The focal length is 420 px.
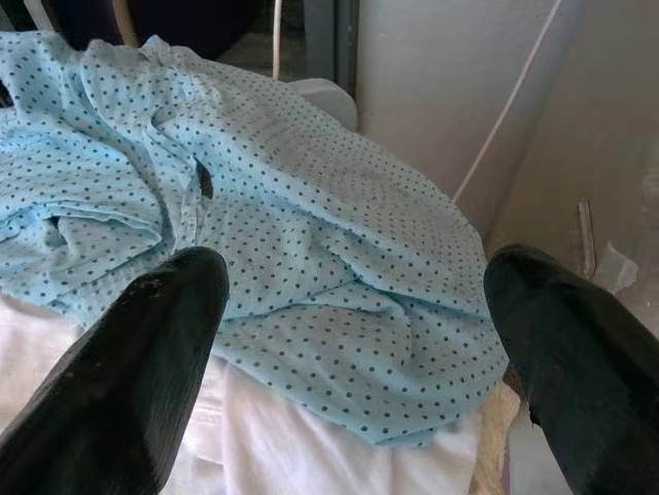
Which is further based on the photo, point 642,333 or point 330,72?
point 330,72

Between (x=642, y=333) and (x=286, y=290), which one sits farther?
(x=286, y=290)

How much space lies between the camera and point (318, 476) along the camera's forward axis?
5.96 inches

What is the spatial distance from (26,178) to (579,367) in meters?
0.247

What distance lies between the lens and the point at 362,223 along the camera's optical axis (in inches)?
8.10

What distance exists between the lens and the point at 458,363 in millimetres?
180

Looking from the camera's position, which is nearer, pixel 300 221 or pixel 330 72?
pixel 300 221

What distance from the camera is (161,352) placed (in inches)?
2.65

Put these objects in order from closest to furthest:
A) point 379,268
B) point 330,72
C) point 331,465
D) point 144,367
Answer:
1. point 144,367
2. point 331,465
3. point 379,268
4. point 330,72

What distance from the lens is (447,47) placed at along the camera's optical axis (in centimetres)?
70.7

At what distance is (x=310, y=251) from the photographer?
0.640 feet

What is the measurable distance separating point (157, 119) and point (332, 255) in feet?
0.413

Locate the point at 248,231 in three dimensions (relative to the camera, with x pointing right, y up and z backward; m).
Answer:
(-0.041, 0.008, -0.199)

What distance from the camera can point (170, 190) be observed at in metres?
0.211

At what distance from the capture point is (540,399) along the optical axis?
0.265ft

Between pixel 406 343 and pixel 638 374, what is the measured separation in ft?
0.396

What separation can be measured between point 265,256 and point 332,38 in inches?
24.20

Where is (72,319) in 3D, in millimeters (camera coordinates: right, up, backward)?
(-114, -31, -181)

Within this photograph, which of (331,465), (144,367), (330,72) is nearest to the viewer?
(144,367)

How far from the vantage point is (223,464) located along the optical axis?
6.20 inches

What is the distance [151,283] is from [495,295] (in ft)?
0.241

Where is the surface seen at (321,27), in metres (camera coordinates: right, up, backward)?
(-0.022, 0.363, -0.690)
